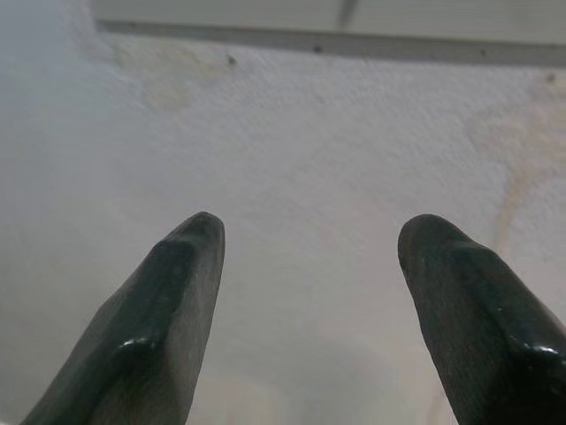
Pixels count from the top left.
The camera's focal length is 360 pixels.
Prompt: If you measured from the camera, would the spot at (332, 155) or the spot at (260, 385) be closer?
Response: the spot at (332, 155)

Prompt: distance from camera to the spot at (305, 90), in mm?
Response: around 210 mm

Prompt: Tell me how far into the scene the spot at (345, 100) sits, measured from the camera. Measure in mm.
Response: around 206 mm

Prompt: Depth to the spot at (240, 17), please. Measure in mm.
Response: around 200 mm

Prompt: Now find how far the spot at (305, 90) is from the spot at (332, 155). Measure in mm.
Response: around 43 mm

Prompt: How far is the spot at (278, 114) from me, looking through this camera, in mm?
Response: around 224 mm

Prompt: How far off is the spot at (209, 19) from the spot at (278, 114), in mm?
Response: around 67 mm

